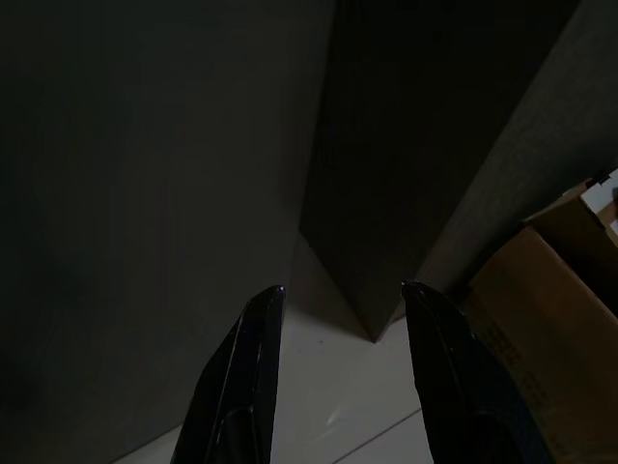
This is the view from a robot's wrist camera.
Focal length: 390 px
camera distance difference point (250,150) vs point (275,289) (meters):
0.188
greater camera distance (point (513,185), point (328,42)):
point (513,185)
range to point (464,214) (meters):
0.537
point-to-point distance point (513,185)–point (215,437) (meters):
0.588
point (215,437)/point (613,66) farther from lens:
point (613,66)
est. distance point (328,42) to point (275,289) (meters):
0.232
